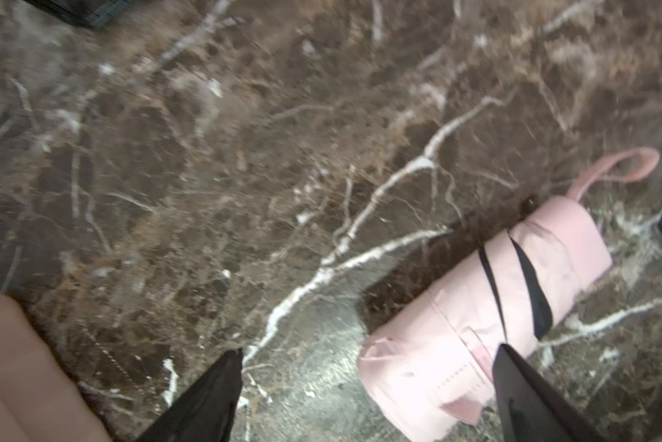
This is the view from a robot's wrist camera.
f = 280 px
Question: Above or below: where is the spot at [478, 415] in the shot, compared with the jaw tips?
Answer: Below.

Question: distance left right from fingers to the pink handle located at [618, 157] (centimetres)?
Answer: Right by 15cm.

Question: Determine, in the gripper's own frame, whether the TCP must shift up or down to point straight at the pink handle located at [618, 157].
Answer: Up.

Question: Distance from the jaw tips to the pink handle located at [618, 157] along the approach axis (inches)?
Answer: 4in.

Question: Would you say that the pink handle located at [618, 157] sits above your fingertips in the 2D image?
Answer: Yes.

